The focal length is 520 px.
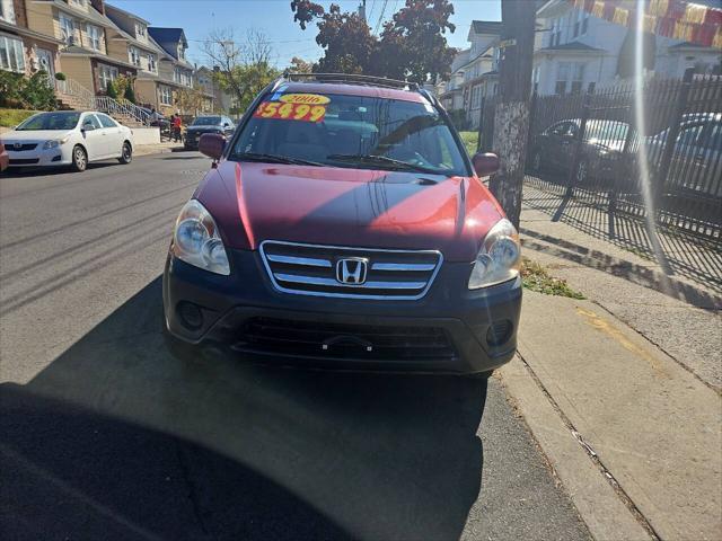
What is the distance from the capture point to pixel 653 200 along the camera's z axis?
8203 millimetres

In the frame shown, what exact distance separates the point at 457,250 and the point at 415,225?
0.81 feet

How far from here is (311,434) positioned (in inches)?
107

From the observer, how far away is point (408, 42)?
1437 inches

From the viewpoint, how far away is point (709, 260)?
6.39m

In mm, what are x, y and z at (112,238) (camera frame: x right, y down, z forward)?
(-3143, -406, 6543)

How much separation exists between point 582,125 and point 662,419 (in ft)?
29.1

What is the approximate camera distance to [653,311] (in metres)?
4.68

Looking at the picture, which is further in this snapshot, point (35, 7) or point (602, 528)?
point (35, 7)

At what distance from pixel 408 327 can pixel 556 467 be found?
1.05m

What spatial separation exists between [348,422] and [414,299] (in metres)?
0.85

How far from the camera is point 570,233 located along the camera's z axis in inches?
304

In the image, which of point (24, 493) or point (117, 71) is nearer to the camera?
point (24, 493)

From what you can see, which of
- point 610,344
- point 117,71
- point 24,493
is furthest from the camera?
point 117,71

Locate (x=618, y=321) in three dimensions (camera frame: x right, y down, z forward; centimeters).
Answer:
(219, 44, 441)

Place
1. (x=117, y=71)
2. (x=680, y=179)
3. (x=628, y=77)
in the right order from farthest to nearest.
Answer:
(x=117, y=71)
(x=628, y=77)
(x=680, y=179)

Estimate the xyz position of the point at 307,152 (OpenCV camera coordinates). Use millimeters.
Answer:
(-383, -842, 3699)

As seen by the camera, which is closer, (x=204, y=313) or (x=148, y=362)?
(x=204, y=313)

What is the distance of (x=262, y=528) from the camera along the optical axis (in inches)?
82.7

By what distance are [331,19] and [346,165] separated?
120ft

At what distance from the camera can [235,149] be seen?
3.73 meters

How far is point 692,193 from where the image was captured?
24.6ft

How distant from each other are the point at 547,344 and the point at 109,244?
511cm
